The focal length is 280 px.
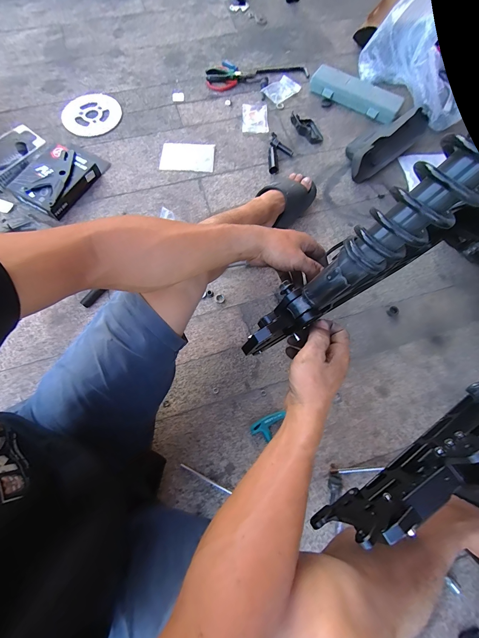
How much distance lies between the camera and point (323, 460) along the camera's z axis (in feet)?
1.826

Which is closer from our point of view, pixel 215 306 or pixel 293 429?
pixel 293 429

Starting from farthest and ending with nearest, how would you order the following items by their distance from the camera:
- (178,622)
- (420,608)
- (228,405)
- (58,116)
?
1. (58,116)
2. (228,405)
3. (420,608)
4. (178,622)

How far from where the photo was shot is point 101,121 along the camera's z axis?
0.832m

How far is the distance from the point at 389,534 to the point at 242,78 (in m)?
1.149

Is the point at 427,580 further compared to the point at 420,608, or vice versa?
the point at 427,580

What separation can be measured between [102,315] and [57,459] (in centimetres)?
19.7

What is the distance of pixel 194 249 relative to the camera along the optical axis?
33.6 cm

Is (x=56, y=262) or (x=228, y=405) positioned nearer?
(x=56, y=262)

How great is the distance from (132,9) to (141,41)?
0.170m

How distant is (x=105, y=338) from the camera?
1.220 feet

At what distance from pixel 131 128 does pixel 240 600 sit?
102.9 cm

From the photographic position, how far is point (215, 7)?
1.009 meters

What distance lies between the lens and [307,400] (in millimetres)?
291

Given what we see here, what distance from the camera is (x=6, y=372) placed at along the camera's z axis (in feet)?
1.939

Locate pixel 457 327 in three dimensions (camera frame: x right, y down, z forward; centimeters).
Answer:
(51.6, 2.1, 65.4)

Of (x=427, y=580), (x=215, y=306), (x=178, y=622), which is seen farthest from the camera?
(x=215, y=306)

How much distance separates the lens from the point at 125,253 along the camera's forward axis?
0.991 feet

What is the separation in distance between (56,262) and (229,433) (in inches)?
17.84

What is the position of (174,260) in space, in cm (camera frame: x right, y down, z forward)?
(-7.7, -7.0, 32.9)

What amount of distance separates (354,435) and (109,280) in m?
0.547

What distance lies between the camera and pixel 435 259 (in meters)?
0.703

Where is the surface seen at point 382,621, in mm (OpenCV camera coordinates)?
(135, 285, 261)
